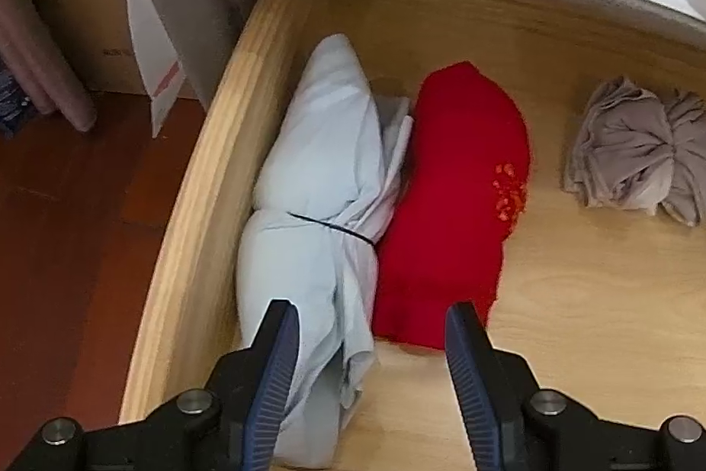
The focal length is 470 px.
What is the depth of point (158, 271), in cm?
14.5
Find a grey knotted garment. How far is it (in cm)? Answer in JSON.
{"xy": [642, 153], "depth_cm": 20.0}
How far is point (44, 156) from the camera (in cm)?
57.3
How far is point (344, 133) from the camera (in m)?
0.18
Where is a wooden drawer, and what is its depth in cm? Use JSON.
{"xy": [625, 312], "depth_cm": 20.7}
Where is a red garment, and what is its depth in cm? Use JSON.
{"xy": [468, 157], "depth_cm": 18.5}
